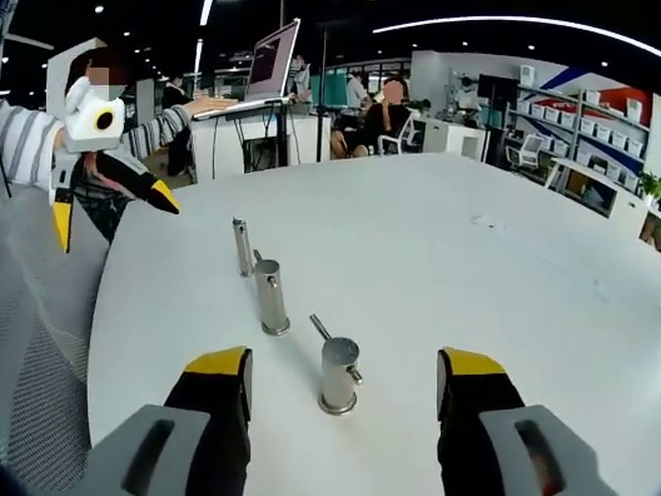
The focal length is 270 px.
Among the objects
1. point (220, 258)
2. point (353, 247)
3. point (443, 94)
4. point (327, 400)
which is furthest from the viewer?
point (443, 94)

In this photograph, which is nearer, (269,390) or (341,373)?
(341,373)

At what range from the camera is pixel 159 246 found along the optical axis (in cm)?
32.3

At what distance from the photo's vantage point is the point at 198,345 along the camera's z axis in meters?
0.20

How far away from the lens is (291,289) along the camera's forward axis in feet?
0.87

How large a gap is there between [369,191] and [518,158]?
4.22 m

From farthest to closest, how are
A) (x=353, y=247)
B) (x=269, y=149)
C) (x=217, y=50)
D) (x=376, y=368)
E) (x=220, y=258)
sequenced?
1. (x=217, y=50)
2. (x=269, y=149)
3. (x=353, y=247)
4. (x=220, y=258)
5. (x=376, y=368)

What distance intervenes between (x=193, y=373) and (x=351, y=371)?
0.263 feet

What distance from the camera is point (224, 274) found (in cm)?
28.1

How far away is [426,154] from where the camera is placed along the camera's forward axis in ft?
2.96

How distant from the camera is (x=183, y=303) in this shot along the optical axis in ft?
0.78

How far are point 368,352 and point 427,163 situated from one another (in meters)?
0.72

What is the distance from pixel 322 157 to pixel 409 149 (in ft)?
6.04

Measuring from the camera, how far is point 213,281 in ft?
0.89

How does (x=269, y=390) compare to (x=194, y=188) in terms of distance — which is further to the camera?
(x=194, y=188)

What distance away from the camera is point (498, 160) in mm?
3565

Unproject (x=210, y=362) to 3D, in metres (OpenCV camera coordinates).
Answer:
(-0.045, 0.044, 0.086)

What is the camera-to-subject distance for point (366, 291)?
0.27 m

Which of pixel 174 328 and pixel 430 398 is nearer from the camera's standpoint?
pixel 430 398

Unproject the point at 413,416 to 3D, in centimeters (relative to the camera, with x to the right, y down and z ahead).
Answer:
(5.8, 11.9, 15.2)

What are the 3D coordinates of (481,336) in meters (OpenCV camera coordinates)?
(0.141, 0.084, 0.210)

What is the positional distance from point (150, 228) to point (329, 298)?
1.077 ft

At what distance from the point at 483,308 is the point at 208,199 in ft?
1.59
